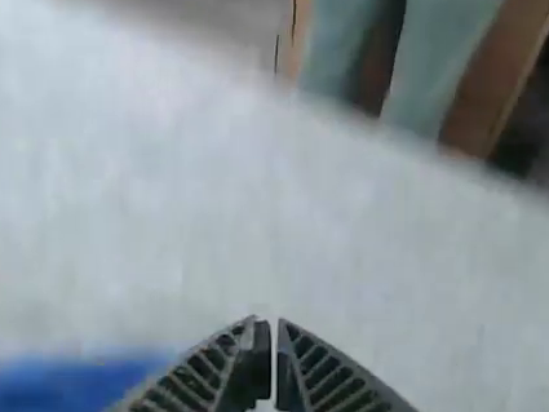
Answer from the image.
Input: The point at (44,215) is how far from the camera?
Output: 44.9 cm
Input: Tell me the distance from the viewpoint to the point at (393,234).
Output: 43.7 cm
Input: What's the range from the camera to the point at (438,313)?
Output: 40.1 cm
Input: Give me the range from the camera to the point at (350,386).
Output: 10.4 cm
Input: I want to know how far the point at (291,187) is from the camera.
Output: 46.2 cm
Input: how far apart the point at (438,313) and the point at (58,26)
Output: 43.3 cm
